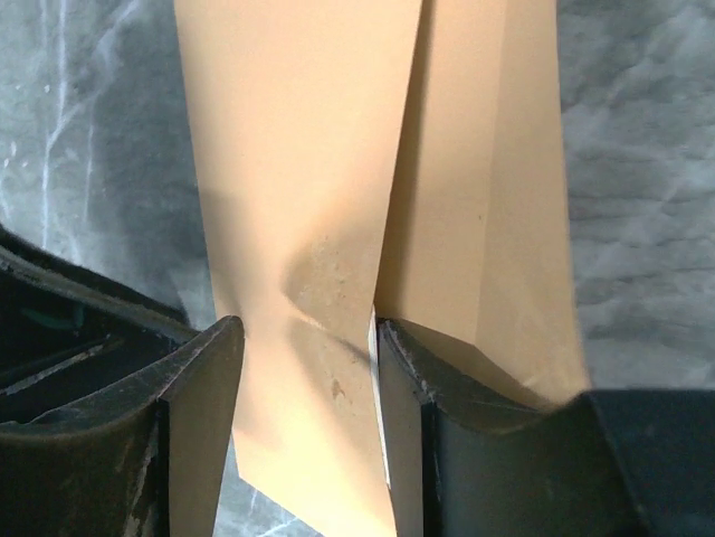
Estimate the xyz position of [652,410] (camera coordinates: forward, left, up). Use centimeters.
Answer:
(3.5, -2.0, -1.0)

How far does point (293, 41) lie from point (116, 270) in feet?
0.475

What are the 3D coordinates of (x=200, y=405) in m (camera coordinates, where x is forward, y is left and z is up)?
(0.101, 0.033, -0.029)

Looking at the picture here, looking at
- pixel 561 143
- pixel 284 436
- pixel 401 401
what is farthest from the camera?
pixel 284 436

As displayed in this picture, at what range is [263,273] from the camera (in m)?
0.175

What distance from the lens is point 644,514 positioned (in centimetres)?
3.1

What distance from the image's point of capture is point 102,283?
0.609ft

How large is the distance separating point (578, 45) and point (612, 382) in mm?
87

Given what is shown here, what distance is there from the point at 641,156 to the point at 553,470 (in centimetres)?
9.6

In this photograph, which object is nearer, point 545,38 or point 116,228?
point 545,38

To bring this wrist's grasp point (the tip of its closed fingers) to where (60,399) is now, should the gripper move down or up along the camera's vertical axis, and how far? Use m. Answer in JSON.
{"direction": "down", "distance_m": 0.022}

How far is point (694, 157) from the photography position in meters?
0.109

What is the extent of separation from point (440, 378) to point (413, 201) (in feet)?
0.199

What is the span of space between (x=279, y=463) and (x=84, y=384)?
97 mm

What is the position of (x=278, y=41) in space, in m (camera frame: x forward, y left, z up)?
(0.142, 0.024, 0.067)

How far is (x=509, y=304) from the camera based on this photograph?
137 mm

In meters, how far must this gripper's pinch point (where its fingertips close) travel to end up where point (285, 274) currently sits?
0.028

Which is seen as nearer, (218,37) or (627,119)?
(627,119)

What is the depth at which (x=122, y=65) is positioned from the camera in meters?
0.177

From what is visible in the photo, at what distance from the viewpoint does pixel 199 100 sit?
0.165 m

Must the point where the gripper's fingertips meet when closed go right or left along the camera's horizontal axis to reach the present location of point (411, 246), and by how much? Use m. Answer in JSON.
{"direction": "right", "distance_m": 0.031}

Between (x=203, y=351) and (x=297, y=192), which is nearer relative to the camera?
(x=203, y=351)

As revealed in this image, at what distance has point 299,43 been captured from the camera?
0.457 feet

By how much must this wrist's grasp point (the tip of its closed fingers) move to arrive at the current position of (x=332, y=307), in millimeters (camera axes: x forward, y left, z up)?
(15, -6, 5)

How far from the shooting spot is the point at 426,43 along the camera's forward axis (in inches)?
4.85

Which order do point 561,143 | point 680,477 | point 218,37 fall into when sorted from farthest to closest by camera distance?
point 218,37 > point 561,143 > point 680,477

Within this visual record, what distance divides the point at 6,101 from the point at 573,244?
253 mm
